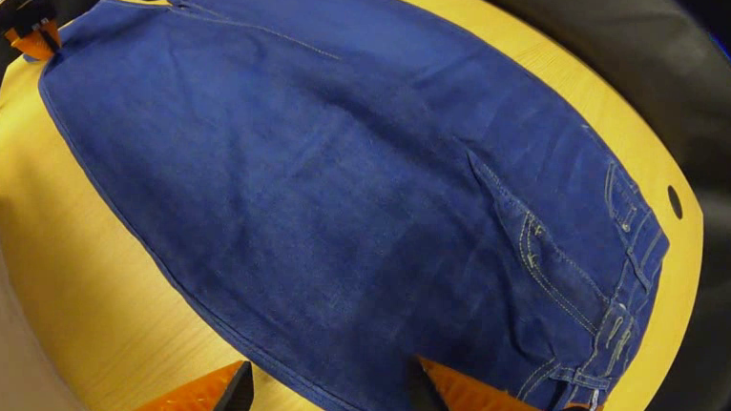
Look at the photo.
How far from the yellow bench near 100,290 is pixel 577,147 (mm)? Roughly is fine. 389
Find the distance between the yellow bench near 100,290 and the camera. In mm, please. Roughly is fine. 135
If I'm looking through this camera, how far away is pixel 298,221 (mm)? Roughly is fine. 163
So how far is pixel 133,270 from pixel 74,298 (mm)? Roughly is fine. 63
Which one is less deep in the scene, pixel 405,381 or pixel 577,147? pixel 405,381
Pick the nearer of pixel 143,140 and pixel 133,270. pixel 133,270
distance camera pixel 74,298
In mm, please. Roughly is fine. 127
